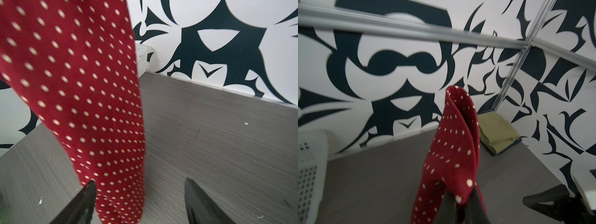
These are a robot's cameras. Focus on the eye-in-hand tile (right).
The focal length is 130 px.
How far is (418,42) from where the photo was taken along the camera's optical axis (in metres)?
0.40

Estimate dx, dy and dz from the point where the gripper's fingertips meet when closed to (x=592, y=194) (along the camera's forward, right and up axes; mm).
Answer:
(40, 165, -46)

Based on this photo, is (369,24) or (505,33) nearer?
(369,24)

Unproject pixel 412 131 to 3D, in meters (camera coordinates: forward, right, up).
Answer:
(0.624, -0.160, -0.088)

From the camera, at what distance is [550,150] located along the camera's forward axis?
617 millimetres

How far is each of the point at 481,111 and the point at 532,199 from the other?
0.64 meters

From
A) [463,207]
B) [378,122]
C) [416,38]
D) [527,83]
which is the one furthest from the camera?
[527,83]

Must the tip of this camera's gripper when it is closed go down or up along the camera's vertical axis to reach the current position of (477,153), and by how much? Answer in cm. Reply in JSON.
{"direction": "up", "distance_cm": 2.3}

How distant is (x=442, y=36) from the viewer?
1.275 ft

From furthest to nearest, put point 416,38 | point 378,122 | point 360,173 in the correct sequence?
point 378,122 → point 360,173 → point 416,38

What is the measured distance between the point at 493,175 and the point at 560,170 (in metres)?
0.39

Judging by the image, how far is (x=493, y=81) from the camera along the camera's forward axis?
2.311ft

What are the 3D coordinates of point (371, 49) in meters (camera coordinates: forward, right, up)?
(0.357, -0.203, 0.159)

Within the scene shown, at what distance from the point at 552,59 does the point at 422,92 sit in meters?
0.62

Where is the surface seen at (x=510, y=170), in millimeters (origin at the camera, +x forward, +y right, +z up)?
(548, 292, -246)

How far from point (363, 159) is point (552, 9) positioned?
0.98m

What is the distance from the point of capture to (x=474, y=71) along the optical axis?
58.7 centimetres

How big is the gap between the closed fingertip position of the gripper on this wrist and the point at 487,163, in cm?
51.7

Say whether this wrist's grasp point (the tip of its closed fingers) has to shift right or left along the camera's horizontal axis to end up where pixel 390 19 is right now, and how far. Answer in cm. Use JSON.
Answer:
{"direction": "left", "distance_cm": 14.8}

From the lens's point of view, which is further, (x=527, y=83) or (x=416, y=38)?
(x=527, y=83)

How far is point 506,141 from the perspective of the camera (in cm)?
58.9

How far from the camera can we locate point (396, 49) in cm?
38.3

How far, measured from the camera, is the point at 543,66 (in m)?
0.57

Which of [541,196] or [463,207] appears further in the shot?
[541,196]

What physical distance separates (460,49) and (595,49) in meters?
0.53

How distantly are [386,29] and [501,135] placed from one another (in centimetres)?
58.3

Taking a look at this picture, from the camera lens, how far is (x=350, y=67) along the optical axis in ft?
1.19
